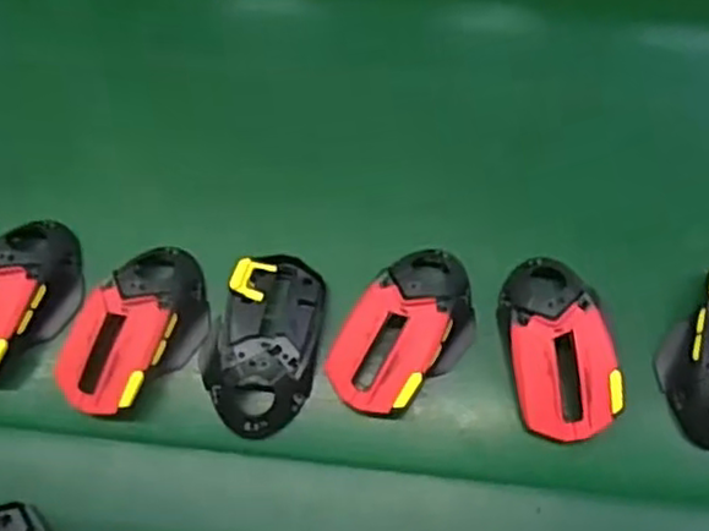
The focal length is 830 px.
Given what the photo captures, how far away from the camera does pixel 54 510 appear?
516mm

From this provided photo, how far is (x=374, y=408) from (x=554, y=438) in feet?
0.372

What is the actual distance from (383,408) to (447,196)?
0.576 feet

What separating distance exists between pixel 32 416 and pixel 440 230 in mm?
308

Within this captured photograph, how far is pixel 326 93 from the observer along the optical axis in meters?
0.634

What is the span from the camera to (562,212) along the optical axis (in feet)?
1.968

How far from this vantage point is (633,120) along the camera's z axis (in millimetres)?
597

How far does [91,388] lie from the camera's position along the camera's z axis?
0.526 meters

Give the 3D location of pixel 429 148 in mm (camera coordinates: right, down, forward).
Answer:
(56, -88, 624)

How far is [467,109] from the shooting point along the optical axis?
0.629 meters

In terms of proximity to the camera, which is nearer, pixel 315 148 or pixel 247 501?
pixel 247 501

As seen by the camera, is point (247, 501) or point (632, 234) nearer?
point (247, 501)

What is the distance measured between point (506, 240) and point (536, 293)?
0.079 metres

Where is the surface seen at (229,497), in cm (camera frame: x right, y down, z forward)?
(-7.9, 14.6, 52.5)

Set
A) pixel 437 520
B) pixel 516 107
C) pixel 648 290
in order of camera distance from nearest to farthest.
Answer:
pixel 437 520, pixel 648 290, pixel 516 107

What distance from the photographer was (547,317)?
52.3 cm

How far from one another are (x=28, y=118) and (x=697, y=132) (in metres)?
0.500

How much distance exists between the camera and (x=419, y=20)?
25.47 inches

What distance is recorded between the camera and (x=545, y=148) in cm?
61.3

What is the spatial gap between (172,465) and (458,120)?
1.058 feet

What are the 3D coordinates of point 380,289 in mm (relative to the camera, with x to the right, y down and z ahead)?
(17, 15, 535)

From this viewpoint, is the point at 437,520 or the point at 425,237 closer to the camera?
the point at 437,520

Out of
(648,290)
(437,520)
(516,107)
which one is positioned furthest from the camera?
(516,107)
